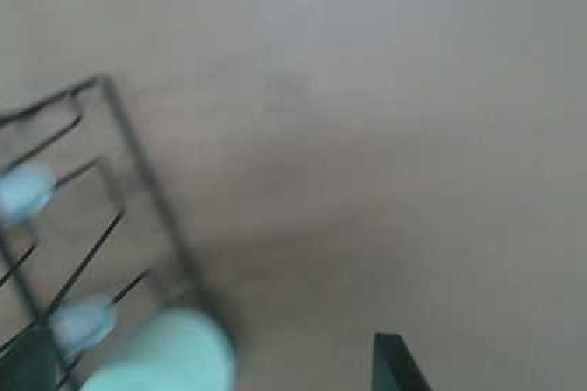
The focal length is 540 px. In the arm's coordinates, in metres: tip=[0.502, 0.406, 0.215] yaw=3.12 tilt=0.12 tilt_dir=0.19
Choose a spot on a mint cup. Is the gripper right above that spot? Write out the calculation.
Mint cup: at (153, 390)
Going straight down, the gripper lands at: (273, 188)
Error right in the image ≈ -0.049 m
Error up in the image ≈ -0.073 m
Image right, in the arm's axes = (cos(yaw), sin(yaw)) = (cos(3.12), sin(3.12)) = (-1.000, 0.022)
Image up, in the arm's axes = (-sin(yaw), cos(yaw)) = (-0.022, -1.000)
Move = error right * image right + error up * image up = -0.049 * (-1.000, 0.022) + (-0.073) * (-0.022, -1.000) = (0.051, 0.072) m
Goal = tip + move = (0.502, 0.406) + (0.051, 0.072) = (0.553, 0.478) m
Distance to move = sqrt(0.051^2 + 0.072^2) = 0.088 m
Lined up (within 0.02 m)? 0.088 >= 0.02, so no
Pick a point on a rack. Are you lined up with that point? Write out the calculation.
Rack: at (83, 215)
Going straight down, the gripper lands at: (273, 188)
Error right in the image ≈ -0.140 m
Error up in the image ≈ -0.022 m
Image right, in the arm's axes = (cos(yaw), sin(yaw)) = (cos(3.12), sin(3.12)) = (-1.000, 0.022)
Image up, in the arm's axes = (-sin(yaw), cos(yaw)) = (-0.022, -1.000)
Move = error right * image right + error up * image up = -0.140 * (-1.000, 0.022) + (-0.022) * (-0.022, -1.000) = (0.140, 0.019) m
Goal = tip + move = (0.502, 0.406) + (0.140, 0.019) = (0.642, 0.425) m
Distance to move = sqrt(0.140^2 + 0.019^2) = 0.141 m
Lined up (within 0.02 m)? 0.141 >= 0.02, so no
